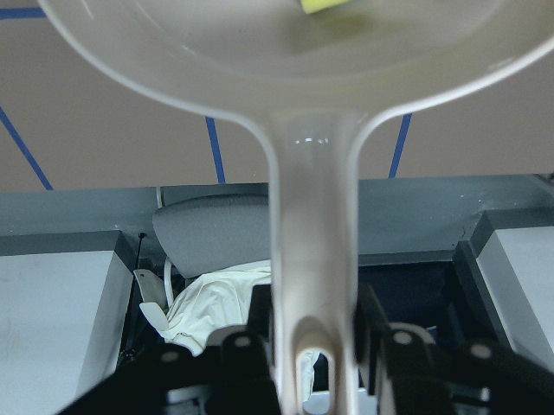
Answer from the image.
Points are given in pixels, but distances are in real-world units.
Compute the norm of the vector from pixel (479, 245) to pixel (273, 53).

Roughly 197.0 centimetres in a straight line.

Which sits in front relative to the camera, pixel (273, 53) or pixel (468, 361)?

That's pixel (468, 361).

How far is pixel (80, 232) from where the picture was taken?

The camera is 199.8 centimetres from pixel (80, 232).

Does the camera see pixel (436, 131) at a greater distance than pixel (479, 245)? Answer yes or no.

No

How far back from the lens is pixel (74, 20)?

That's 14.8 centimetres.

What depth does the camera see pixel (264, 321) at?

Depth: 12.5 centimetres.

What is the true 3D distance from pixel (264, 321) to pixel (80, 232)?

About 212.4 centimetres.

